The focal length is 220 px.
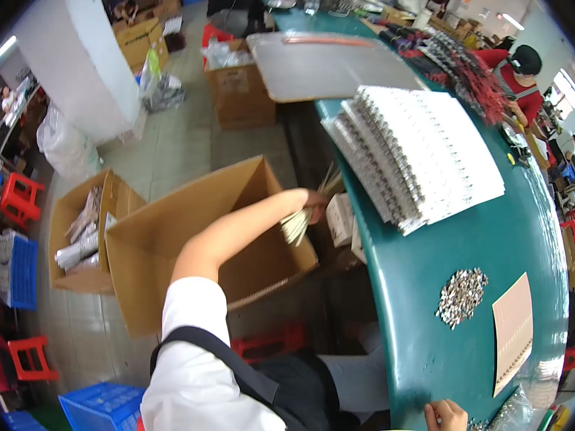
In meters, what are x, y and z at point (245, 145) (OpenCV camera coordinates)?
(-0.250, -0.425, 1.291)

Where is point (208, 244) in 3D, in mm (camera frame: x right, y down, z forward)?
(-120, 43, 319)

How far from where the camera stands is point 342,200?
0.41 metres

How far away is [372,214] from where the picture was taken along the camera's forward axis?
36.4 centimetres

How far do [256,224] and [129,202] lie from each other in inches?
29.09

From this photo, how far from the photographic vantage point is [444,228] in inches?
13.96

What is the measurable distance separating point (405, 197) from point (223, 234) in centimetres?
28.7

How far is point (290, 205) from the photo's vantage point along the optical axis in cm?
44.7

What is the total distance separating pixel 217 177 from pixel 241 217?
0.31 meters

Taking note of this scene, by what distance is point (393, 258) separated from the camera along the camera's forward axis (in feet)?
1.10

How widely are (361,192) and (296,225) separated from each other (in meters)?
0.15

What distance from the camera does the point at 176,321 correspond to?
197 millimetres

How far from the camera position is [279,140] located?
1.29m

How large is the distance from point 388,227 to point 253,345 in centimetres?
76.1

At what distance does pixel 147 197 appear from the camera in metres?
1.12

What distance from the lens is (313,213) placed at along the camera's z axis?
0.49 meters

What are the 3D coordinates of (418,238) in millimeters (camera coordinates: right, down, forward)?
(234, 37, 348)
